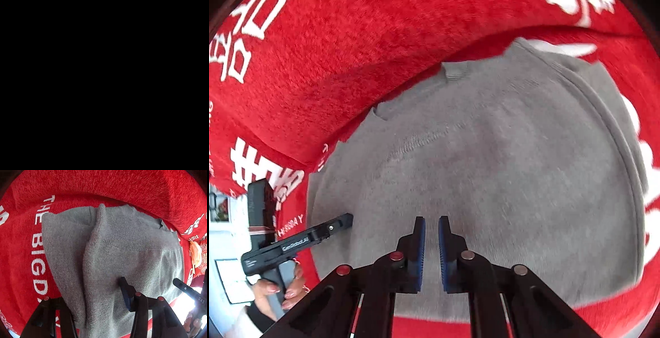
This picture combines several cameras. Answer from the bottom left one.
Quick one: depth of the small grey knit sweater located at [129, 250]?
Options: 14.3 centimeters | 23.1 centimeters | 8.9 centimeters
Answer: 14.3 centimeters
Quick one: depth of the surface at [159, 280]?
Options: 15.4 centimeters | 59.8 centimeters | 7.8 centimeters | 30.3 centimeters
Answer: 15.4 centimeters
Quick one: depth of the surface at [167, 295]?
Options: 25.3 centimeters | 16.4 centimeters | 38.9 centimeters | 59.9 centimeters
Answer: 16.4 centimeters
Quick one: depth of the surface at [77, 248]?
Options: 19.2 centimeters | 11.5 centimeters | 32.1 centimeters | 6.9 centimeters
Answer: 11.5 centimeters
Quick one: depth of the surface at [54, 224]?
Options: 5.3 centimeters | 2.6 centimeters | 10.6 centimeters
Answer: 10.6 centimeters
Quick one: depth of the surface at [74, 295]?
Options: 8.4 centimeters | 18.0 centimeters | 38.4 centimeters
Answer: 8.4 centimeters
